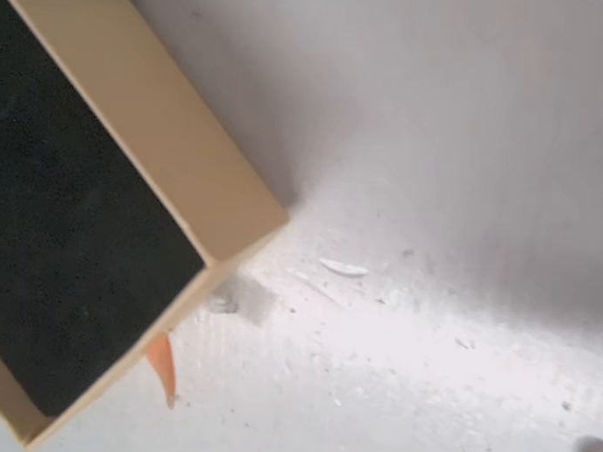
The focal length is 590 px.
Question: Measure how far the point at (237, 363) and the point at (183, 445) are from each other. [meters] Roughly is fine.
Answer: 0.04 m

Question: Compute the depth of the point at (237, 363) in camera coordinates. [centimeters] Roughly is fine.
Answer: 15 cm

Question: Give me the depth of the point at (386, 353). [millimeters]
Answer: 137 mm

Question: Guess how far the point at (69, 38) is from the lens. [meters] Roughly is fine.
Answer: 0.11 m

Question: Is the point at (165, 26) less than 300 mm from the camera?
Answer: yes

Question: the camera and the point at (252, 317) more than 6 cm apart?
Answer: yes

